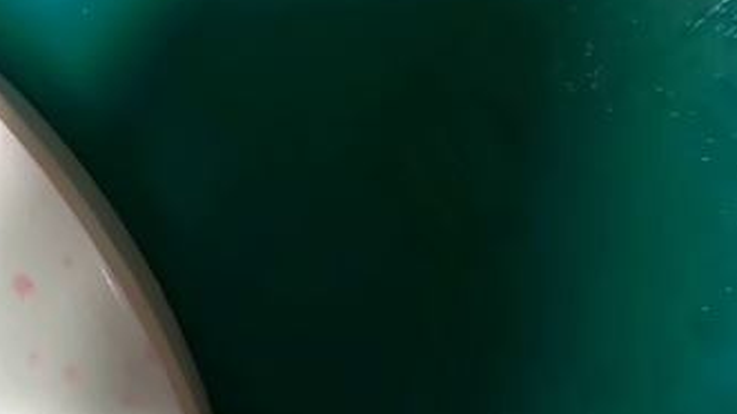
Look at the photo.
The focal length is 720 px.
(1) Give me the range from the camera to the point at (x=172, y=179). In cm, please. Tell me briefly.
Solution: From the viewpoint of this photo, the point at (x=172, y=179) is 8.5 cm away.
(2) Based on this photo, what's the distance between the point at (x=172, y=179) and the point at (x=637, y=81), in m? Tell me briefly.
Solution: From the point at (x=172, y=179) to the point at (x=637, y=81) it is 0.051 m.
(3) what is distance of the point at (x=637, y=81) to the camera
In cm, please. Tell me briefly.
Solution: The distance between the lens and the point at (x=637, y=81) is 7.9 cm.
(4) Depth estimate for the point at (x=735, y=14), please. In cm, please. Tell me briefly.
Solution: The z-distance from the camera to the point at (x=735, y=14) is 7.7 cm.
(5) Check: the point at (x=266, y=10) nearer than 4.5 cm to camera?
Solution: no
